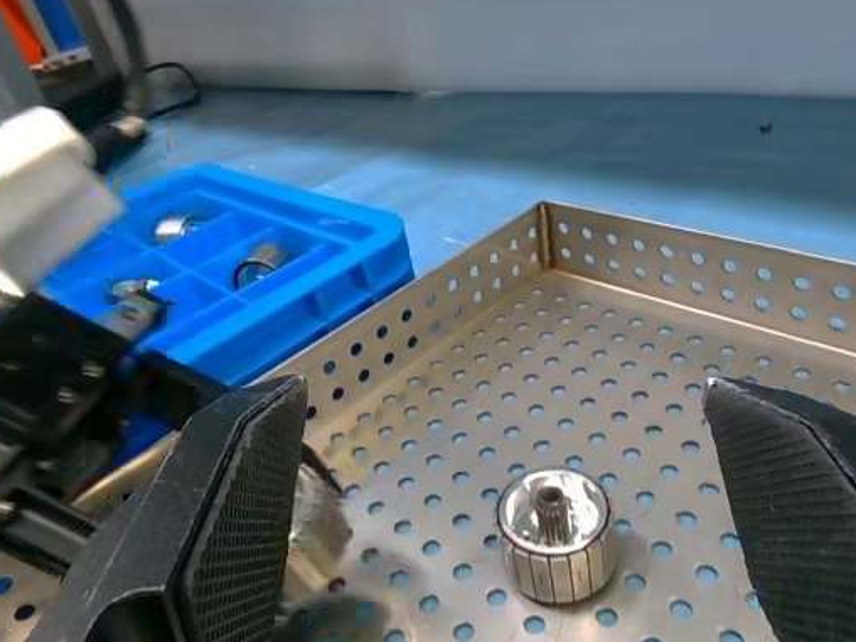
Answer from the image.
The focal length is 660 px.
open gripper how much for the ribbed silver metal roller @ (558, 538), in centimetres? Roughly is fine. 3
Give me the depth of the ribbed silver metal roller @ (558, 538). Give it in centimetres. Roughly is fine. 18
